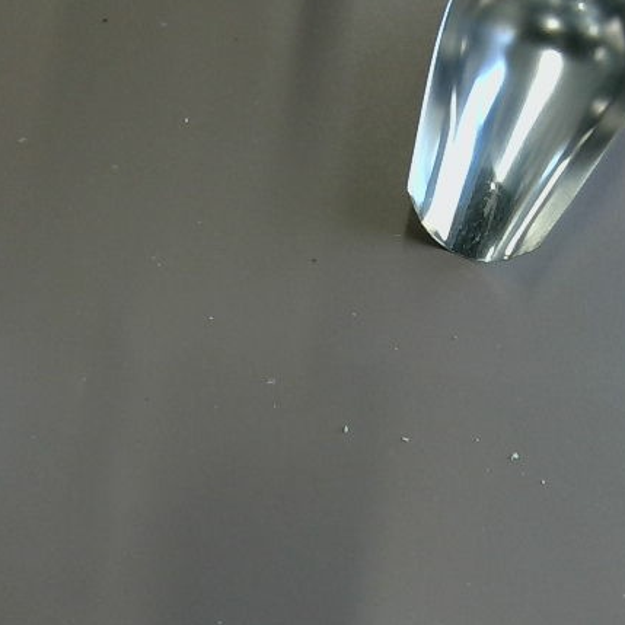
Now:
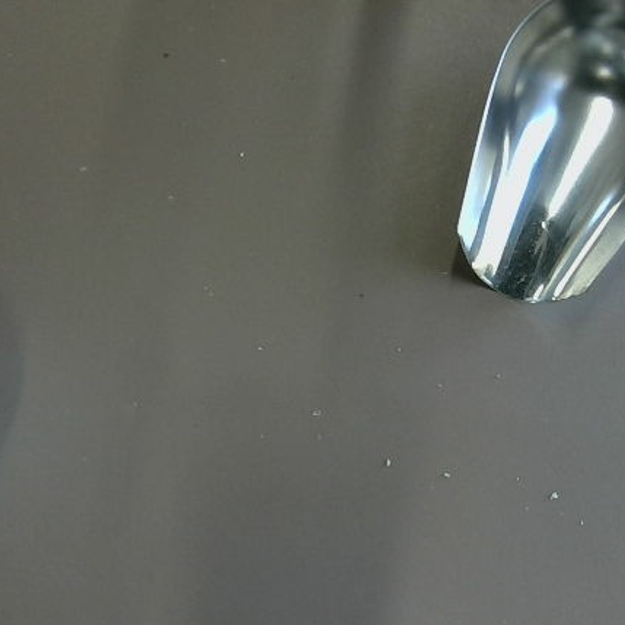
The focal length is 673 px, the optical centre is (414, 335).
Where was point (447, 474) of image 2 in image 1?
[406, 438]
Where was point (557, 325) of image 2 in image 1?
[513, 284]
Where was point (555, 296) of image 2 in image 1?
[509, 253]
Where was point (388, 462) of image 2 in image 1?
[345, 428]
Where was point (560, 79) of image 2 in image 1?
[507, 33]
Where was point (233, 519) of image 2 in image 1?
[190, 492]
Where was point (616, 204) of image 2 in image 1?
[568, 158]
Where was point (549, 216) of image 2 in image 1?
[501, 172]
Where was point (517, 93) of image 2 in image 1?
[463, 50]
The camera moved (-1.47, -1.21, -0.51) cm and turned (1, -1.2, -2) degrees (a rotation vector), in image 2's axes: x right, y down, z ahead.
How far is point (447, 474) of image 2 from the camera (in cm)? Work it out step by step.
Match in image 1: (406, 438)
Lens distortion: small
Without the rotation = (406, 438) rotated by (-1, 1.2, 2) degrees = (416, 450)
Parallax in x = 416 - 447 = -31 px
Pixels from centre = 416 - 414 = 2 px
Depth = (focal length · move right - pixels from centre · move ahead) / parallax = (673 · (-1.47) - 2 · (-0.51)) / (-31) = (-989.31 - (-1.02)) / (-31) = -988.29 / (-31) = 31.9 cm
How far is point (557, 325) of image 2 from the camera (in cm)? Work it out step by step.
Match in image 1: (513, 284)
Lens distortion: small
Without the rotation = (513, 284) rotated by (-1, 1.2, 2) degrees = (529, 299)
Parallax in x = 529 - 557 = -28 px
Pixels from centre = 529 - 414 = 115 px
Depth = (focal length · move right - pixels from centre · move ahead) / parallax = (673 · (-1.47) - 115 · (-0.51)) / (-28) = (-989.31 - (-58.65)) / (-28) = -930.66 / (-28) = 33.2 cm
